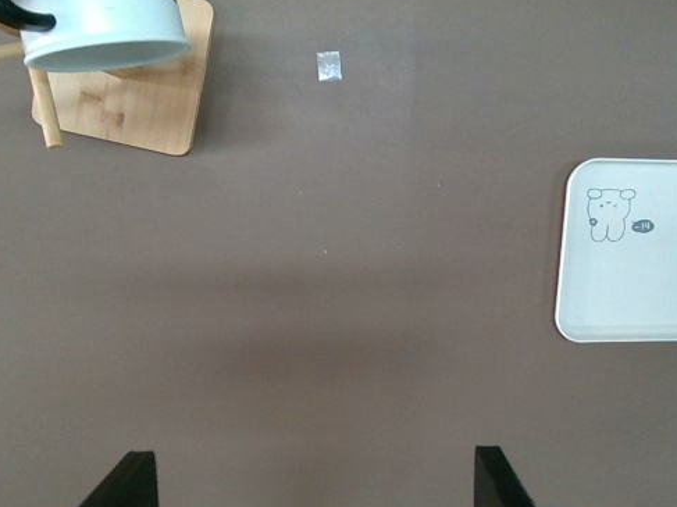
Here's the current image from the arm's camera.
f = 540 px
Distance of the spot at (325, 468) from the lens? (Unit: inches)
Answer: 25.8 inches
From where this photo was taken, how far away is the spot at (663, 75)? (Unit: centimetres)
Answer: 59.7 centimetres
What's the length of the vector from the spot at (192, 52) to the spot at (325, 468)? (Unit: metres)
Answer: 0.498 metres
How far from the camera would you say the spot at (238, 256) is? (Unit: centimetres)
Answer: 60.2 centimetres
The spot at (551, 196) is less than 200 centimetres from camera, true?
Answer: yes
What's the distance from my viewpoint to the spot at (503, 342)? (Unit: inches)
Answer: 25.2 inches
